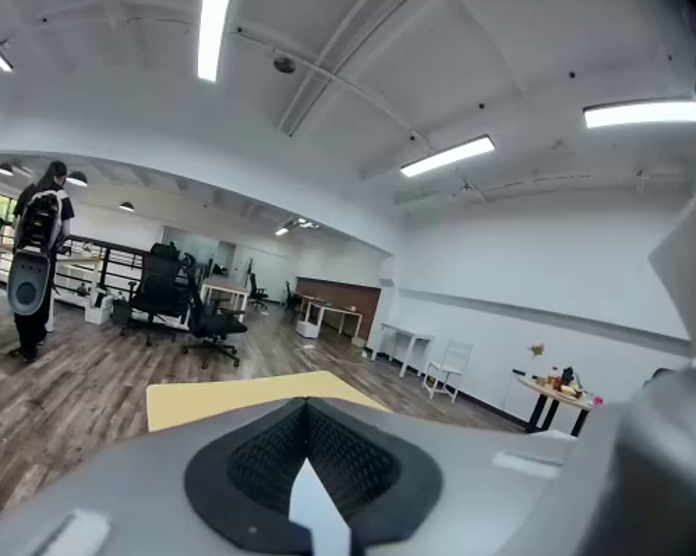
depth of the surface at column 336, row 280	6.51 meters
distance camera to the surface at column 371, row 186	4.21 meters
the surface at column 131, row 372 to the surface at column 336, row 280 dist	5.66 meters
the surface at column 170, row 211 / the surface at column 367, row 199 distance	5.13 meters
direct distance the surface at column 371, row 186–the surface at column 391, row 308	2.58 meters
